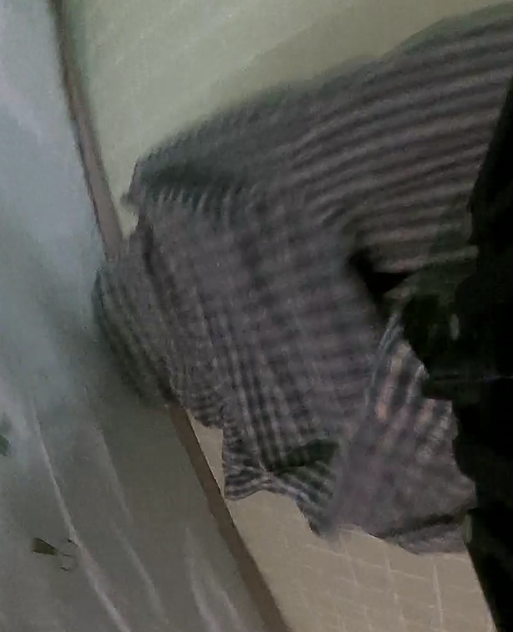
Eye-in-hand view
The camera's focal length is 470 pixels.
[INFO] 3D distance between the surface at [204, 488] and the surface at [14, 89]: 17.2in
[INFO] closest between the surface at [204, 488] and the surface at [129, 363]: The surface at [129, 363]
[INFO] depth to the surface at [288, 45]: 9.7in
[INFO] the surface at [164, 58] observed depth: 12.6in
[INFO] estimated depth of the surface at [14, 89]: 12.7in
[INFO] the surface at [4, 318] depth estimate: 12.8in
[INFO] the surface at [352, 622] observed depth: 17.1in
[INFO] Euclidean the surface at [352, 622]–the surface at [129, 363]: 14.4in
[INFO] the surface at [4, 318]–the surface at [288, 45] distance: 10.8in
